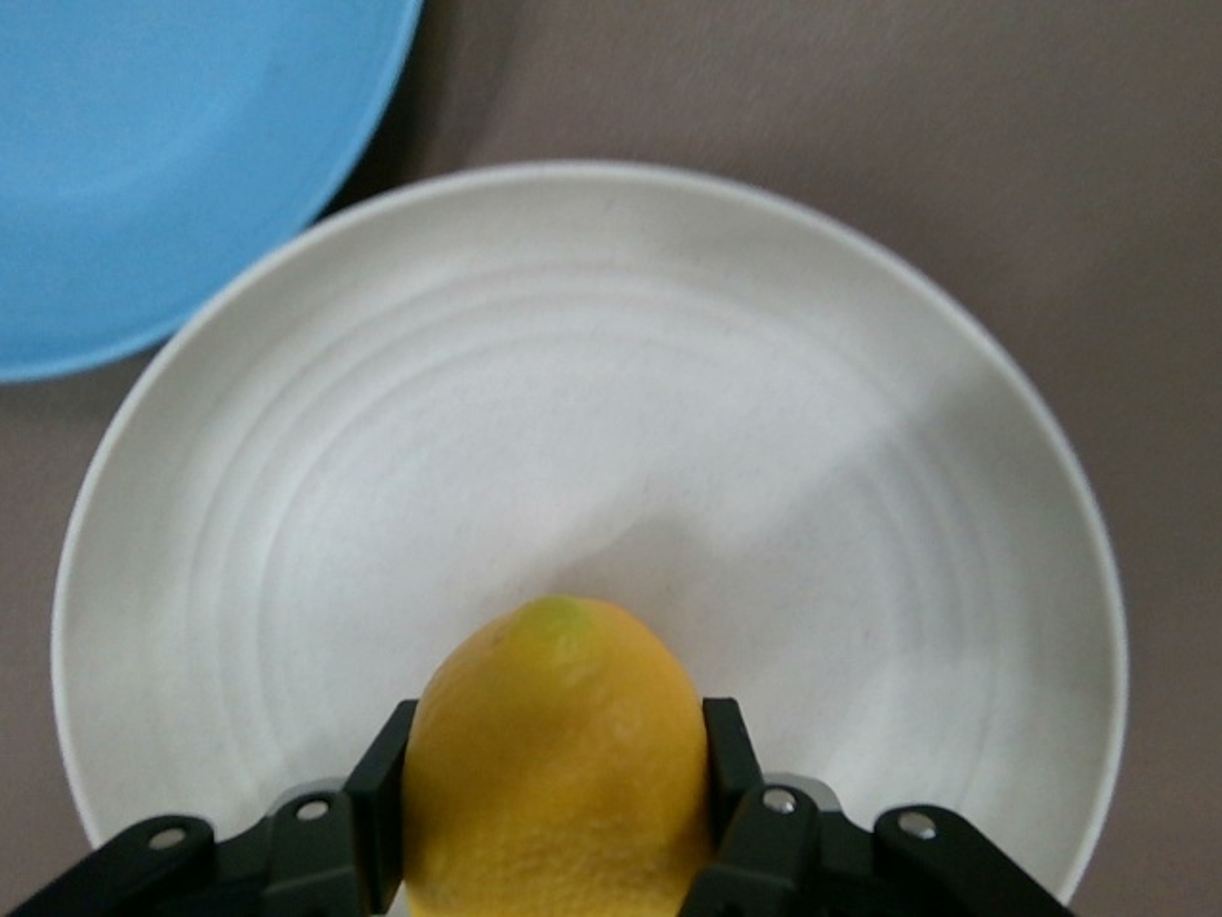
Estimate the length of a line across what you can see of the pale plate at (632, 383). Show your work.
Actual size ≈ 20.4 cm
Edge pixels: (83, 488), (1111, 548)
Size in pixels = √((1111 − 83)² + (548 − 488)²) = 1030 px
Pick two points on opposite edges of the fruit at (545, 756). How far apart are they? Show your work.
Actual size ≈ 5.2 cm
Edge pixels: (407, 756), (707, 756)
Size in pixels = 707 − 407 = 300 px
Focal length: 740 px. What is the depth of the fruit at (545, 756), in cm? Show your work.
Distance from the camera = focal length × actual size ÷ size in pixels = 740 × 5.2 ÷ 300 = 12.8 cm
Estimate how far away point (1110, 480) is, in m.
0.166
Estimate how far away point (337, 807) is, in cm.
11.3
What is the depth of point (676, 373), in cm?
16.6
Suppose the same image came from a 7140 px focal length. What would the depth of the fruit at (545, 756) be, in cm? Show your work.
Distance from the camera = focal length × actual size ÷ size in pixels = 7140 × 5.2 ÷ 300 = 123.8 cm
